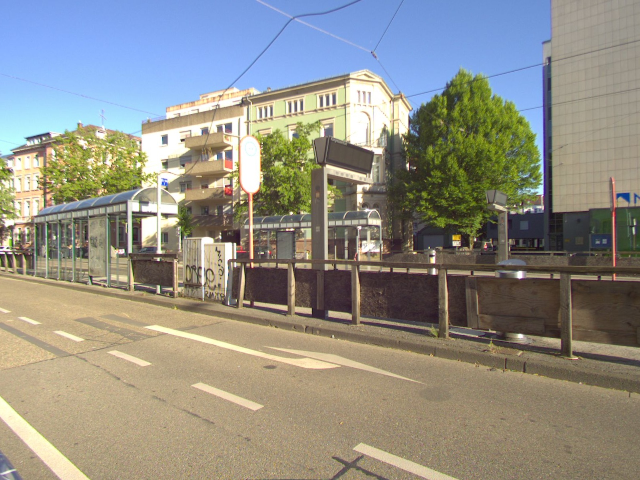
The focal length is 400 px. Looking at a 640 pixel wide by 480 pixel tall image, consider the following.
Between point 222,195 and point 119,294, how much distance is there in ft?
98.5

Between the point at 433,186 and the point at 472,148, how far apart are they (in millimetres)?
4461

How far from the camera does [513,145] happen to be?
31425 millimetres

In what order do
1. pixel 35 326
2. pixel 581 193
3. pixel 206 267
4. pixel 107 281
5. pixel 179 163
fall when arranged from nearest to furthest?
pixel 35 326 < pixel 206 267 < pixel 107 281 < pixel 581 193 < pixel 179 163

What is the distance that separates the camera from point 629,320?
177 inches

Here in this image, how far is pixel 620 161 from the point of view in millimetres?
32589

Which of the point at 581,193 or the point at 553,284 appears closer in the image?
the point at 553,284

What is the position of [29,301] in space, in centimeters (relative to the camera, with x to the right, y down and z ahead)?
(-774, 159, 1011)

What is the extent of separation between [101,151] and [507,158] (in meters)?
38.5

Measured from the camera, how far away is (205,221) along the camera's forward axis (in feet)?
133

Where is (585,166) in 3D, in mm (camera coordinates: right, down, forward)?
(21409, -5782, 33927)

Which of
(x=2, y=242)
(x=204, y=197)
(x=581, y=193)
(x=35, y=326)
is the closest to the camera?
(x=35, y=326)

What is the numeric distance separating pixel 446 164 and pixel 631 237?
13.1 m

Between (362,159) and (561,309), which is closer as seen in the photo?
(561,309)

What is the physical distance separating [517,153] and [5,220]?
6936cm

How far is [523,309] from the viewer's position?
16.8 ft

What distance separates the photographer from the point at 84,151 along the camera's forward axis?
4459 cm

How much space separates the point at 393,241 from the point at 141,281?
3232 cm

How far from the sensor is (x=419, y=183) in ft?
102

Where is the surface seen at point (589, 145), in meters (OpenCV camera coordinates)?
(21.60, -7.39, 33.81)

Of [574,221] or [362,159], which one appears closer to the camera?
[362,159]

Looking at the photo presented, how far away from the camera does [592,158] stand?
33658 millimetres

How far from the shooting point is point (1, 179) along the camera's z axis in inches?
2076
